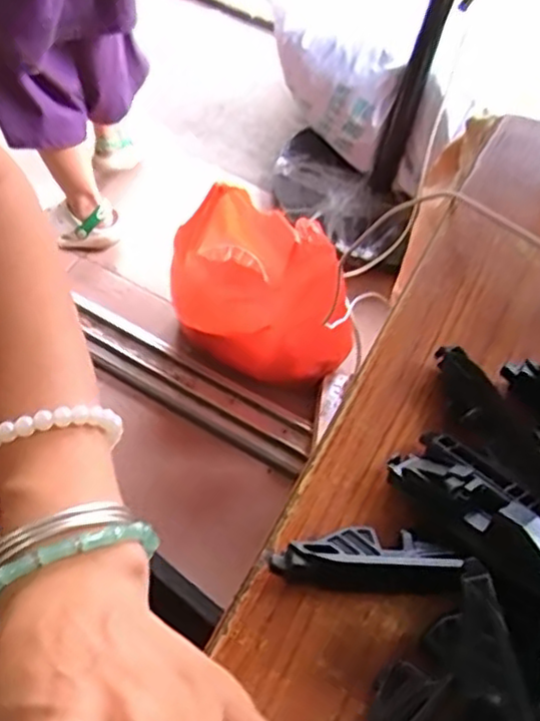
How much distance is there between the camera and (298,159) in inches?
48.82

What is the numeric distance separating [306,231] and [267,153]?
1.683ft

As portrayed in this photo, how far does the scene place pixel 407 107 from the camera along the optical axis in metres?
1.108

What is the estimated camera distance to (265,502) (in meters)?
0.915

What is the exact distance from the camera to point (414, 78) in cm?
105.5

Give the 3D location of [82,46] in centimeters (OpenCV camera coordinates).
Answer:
(-24.9, -41.7, 90.2)

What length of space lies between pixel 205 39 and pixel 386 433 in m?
1.374

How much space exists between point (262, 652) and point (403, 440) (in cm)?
10.4

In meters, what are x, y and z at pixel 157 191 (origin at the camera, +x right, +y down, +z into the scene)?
(-0.217, -0.328, 1.332)

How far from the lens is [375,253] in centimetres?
115.0

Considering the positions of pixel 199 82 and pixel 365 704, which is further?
pixel 199 82

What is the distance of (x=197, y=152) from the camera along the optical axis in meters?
1.280

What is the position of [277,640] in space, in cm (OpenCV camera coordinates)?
(0.2, 9.8, 24.9)

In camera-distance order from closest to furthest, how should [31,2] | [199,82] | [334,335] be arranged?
[31,2] < [334,335] < [199,82]

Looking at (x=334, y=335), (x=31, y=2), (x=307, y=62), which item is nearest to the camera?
(x=31, y=2)

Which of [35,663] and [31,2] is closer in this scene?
[35,663]

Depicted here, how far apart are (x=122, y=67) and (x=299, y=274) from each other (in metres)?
0.422

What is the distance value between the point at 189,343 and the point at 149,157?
1.675 ft

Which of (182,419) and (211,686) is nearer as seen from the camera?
(211,686)

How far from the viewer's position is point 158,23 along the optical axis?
150.5 centimetres

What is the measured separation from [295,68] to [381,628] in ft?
3.420

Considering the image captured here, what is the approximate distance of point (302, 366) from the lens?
3.121ft

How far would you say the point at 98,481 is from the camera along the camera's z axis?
27.2 cm
